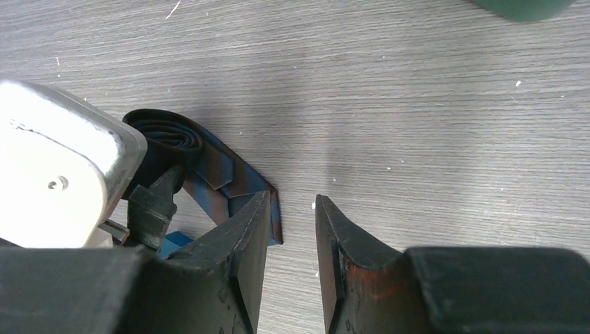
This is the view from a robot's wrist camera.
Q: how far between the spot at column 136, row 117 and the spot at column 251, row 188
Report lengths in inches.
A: 4.5 inches
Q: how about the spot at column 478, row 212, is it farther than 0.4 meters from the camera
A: no
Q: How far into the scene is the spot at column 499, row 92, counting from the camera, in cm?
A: 20.8 centimeters
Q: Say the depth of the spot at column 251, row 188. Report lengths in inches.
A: 10.7 inches
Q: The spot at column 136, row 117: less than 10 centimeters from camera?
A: no
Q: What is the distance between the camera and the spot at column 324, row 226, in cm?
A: 10.8 centimeters
